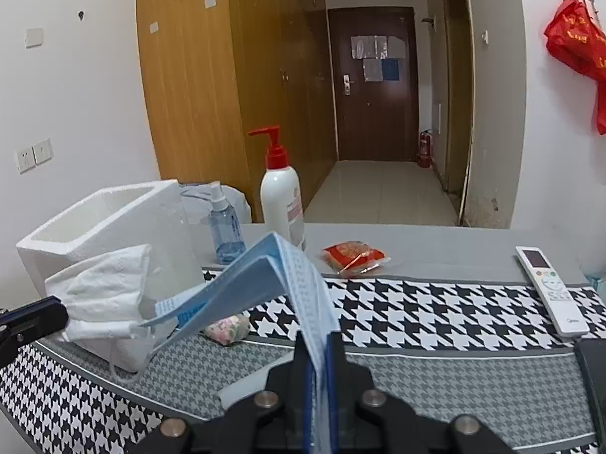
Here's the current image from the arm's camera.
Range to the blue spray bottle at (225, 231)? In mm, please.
Approximately 438 millimetres.
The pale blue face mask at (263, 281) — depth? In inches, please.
Approximately 5.0 inches.
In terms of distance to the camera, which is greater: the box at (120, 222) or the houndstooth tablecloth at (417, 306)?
The houndstooth tablecloth.
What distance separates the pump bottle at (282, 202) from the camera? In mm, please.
Approximately 363 millimetres.
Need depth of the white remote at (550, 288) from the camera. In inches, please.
Approximately 12.2 inches.
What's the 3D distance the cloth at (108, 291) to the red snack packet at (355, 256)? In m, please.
Approximately 0.313 metres.
